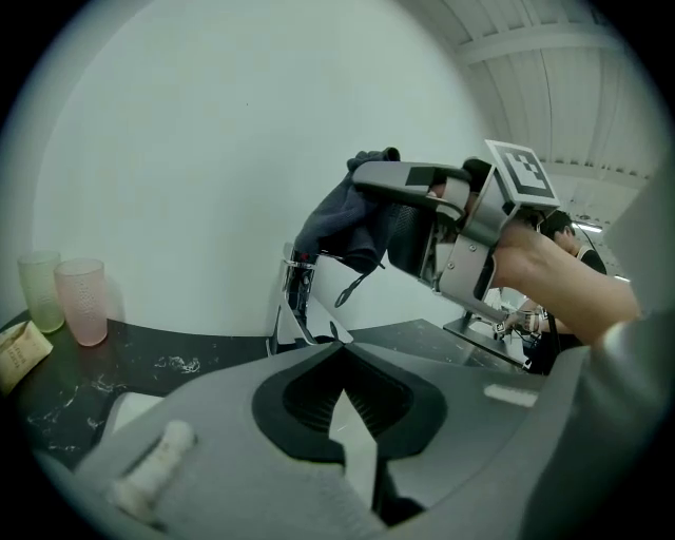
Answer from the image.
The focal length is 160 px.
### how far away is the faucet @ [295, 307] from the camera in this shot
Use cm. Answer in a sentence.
The distance between the camera and the faucet @ [295, 307] comes out to 19.4 centimeters.

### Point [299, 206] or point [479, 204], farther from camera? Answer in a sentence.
Out of point [299, 206] and point [479, 204], the one further from the camera is point [299, 206].

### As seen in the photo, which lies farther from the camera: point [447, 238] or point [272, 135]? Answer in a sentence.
In terms of distance to the camera, between point [447, 238] and point [272, 135] the larger belongs to point [272, 135].

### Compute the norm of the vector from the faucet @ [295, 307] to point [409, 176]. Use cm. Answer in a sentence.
The distance separating the faucet @ [295, 307] and point [409, 176] is roughly 18.7 centimeters.

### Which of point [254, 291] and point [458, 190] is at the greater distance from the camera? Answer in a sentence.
Of the pair point [254, 291] and point [458, 190], the one farther out is point [254, 291].

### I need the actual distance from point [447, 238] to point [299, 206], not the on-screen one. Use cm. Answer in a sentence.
The direct distance between point [447, 238] and point [299, 206] works out to 22.3 centimeters.

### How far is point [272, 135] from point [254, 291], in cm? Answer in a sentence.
As the crow flies, point [272, 135] to point [254, 291] is 25.7 centimeters.

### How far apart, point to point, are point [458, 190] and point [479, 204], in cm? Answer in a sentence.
The direct distance between point [458, 190] and point [479, 204] works out to 2.5 centimeters.

